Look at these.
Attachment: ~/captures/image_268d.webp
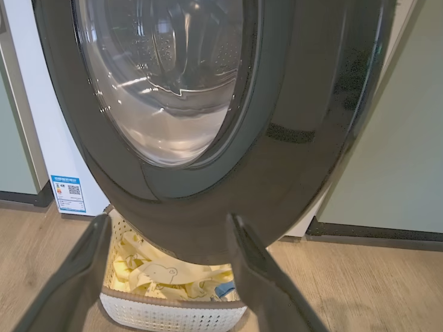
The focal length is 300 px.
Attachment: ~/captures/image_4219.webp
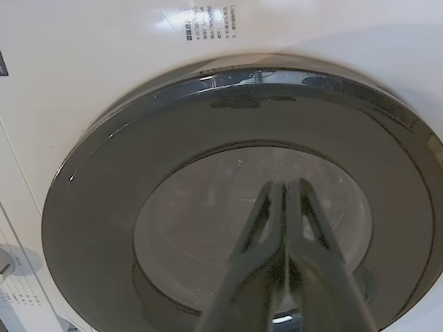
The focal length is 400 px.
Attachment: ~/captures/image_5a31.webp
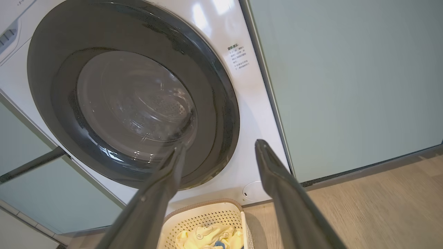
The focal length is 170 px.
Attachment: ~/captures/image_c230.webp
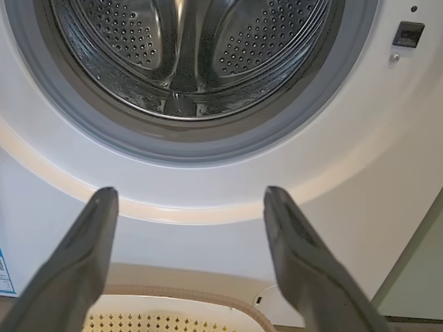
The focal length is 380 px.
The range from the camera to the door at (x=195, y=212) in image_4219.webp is 50.0 centimeters.
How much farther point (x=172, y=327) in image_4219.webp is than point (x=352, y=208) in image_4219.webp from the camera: 8.5 centimeters.
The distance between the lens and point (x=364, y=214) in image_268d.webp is 70.5 centimeters.
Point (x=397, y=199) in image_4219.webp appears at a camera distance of 43.4 centimeters.
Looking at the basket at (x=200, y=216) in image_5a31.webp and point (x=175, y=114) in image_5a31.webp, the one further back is the basket at (x=200, y=216) in image_5a31.webp.
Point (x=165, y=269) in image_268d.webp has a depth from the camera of 49.1 centimeters.
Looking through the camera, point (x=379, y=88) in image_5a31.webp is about 36.5 centimeters away.
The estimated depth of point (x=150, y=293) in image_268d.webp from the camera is 44.8 centimeters.
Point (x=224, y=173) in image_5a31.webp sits 52.3 centimeters from the camera.
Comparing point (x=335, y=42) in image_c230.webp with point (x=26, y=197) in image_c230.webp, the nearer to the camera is point (x=335, y=42) in image_c230.webp.
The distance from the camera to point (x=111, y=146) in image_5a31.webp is 48.6 centimeters.
